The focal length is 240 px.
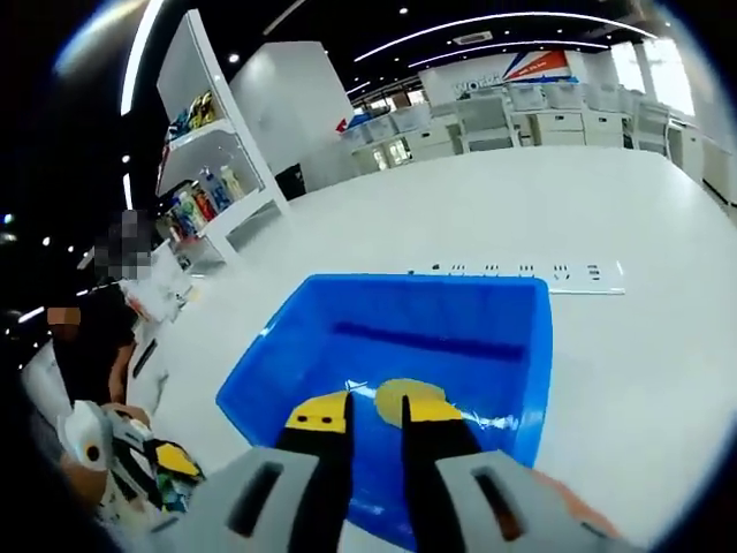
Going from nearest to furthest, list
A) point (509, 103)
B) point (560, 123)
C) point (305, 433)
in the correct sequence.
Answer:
point (305, 433), point (560, 123), point (509, 103)

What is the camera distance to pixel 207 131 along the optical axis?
0.633 metres

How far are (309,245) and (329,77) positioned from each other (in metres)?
3.150

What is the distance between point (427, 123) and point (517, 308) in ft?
7.572

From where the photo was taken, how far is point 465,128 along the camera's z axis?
5.374 ft

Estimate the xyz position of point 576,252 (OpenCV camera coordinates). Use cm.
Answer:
(23.6, -2.9, 22.3)

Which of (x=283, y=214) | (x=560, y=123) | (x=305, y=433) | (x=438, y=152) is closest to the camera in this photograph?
(x=305, y=433)

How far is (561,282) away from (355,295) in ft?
0.713

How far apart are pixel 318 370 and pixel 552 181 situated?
51.5 cm

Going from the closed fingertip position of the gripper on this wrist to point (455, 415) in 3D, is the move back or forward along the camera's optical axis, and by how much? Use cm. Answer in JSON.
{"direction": "back", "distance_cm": 4.6}

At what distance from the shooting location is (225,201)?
980mm

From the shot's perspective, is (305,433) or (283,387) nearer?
(305,433)

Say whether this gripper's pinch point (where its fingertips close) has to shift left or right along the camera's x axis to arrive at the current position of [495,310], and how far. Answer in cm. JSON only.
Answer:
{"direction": "right", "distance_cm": 7.3}

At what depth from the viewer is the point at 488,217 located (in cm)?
35.2

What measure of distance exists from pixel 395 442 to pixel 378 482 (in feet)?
0.116

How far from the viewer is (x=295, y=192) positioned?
2236 mm

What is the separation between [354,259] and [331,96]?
10.050ft

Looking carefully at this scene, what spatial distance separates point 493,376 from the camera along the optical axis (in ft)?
0.548

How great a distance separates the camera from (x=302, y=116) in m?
2.098

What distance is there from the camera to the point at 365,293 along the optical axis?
221 mm

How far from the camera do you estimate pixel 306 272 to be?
0.440 metres

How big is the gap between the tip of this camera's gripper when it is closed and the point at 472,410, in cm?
7.7

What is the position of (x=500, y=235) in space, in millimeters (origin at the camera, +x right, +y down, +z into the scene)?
(167, -58, 307)

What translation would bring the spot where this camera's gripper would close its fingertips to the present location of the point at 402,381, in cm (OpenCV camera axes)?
(0.7, 3.1, 6.0)

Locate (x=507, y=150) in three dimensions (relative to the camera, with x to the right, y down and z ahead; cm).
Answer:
(38.7, -38.8, 59.9)

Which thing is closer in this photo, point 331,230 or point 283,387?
point 283,387
